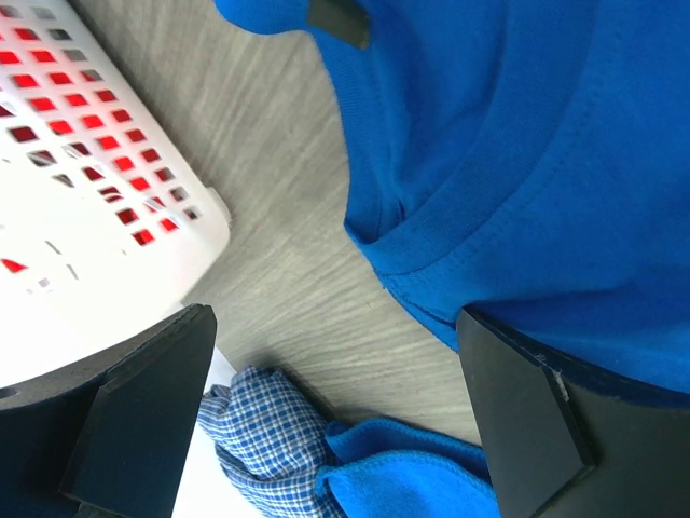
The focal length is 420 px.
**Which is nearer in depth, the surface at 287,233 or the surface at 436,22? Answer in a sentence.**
The surface at 436,22 is closest.

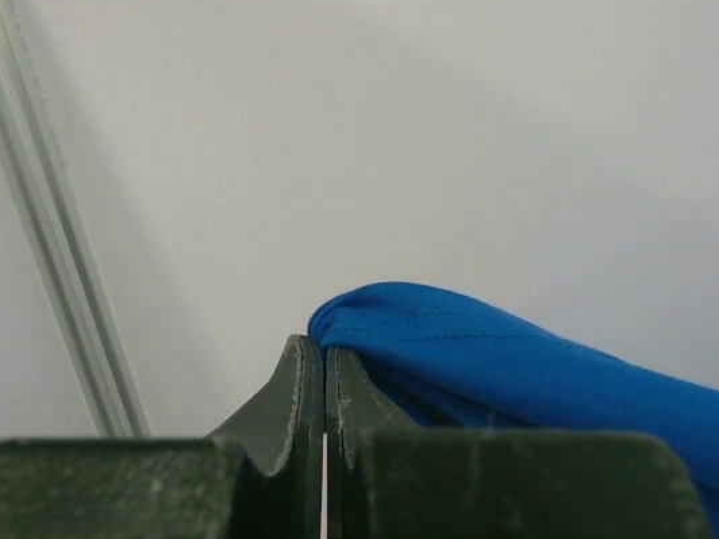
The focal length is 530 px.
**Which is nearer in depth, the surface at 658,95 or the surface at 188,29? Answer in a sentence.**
The surface at 658,95 is closest.

